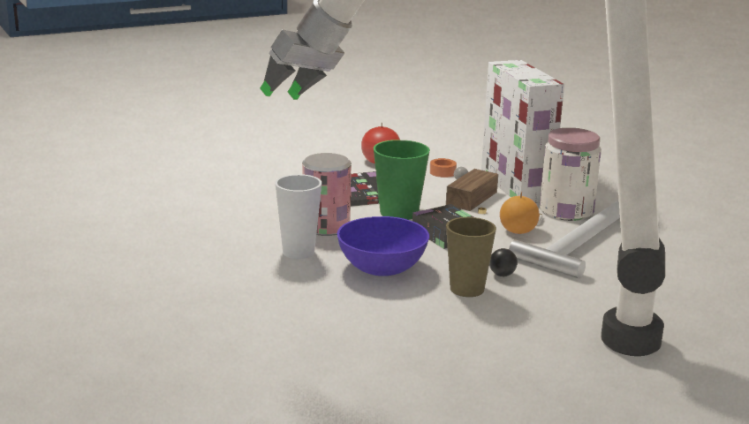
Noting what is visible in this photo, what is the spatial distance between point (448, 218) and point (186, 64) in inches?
43.71

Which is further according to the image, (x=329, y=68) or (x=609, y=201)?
(x=609, y=201)

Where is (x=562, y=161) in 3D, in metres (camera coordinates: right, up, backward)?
(0.291, 0.079, -1.623)

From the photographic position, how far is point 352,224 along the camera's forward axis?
1509mm

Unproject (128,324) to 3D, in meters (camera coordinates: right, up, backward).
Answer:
(-0.310, -0.142, -1.318)

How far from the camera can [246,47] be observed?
2.647 metres

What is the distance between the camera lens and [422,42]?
2737mm

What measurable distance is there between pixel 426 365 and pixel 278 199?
36.5 cm

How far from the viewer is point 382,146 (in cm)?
165.9

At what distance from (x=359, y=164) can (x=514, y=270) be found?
50.0 cm

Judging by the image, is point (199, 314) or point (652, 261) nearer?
point (652, 261)

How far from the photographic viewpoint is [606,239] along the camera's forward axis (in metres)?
1.596

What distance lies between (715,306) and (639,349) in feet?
0.647

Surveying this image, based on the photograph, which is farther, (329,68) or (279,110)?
(279,110)

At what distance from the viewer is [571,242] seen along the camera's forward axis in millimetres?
1531

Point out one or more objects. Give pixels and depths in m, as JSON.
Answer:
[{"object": "block", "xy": [472, 189], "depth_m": 1.679}, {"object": "can", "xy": [331, 189], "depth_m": 1.551}]

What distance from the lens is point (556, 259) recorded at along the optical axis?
4.842 ft

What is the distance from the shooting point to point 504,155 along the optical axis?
175.1 cm
